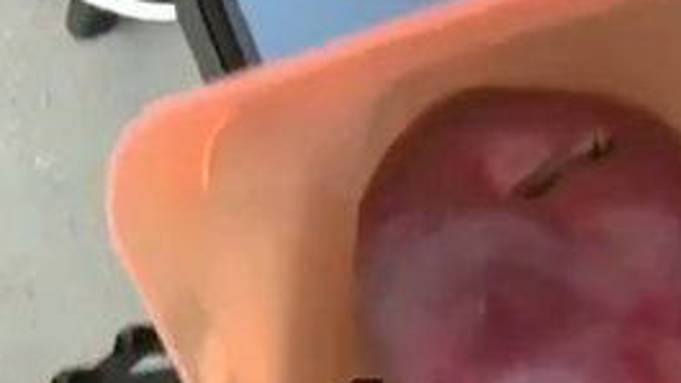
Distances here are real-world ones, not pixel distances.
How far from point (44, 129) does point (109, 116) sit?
0.113 meters

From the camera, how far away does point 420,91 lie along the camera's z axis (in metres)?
0.168

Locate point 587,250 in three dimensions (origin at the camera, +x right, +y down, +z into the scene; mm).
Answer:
(40, 10, 131)

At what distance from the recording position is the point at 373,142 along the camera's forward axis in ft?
0.564

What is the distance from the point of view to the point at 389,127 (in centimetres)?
17.1

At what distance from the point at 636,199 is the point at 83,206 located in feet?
3.768

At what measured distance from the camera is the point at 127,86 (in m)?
1.108

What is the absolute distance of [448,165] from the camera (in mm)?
143

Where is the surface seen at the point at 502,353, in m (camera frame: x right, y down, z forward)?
(0.027, 0.027, 0.132)

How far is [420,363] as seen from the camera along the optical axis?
5.47 inches

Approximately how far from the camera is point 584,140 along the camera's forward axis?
0.141m

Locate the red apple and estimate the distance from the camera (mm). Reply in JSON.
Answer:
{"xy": [540, 317], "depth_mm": 131}

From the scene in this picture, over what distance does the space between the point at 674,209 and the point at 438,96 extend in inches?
2.16

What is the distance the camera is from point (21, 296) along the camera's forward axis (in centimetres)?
132.8

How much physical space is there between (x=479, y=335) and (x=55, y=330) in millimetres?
1283
